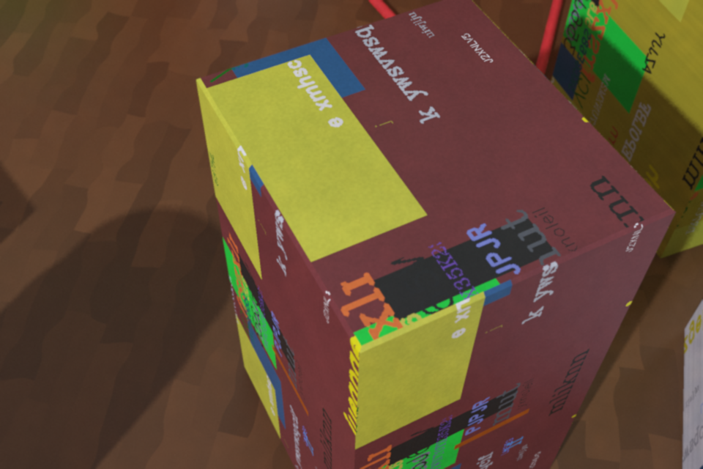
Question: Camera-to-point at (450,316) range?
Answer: 0.154 metres

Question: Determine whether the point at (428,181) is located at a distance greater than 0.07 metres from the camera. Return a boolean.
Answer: true

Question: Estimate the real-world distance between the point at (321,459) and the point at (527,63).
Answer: 0.111 metres

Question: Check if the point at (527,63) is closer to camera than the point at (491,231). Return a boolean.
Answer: false

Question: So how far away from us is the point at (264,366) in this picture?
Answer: 0.250 metres

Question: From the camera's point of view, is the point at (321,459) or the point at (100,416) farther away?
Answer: the point at (100,416)

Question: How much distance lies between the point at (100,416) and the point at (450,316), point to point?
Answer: 0.166 metres

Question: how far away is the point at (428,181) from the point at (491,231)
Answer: 0.017 metres

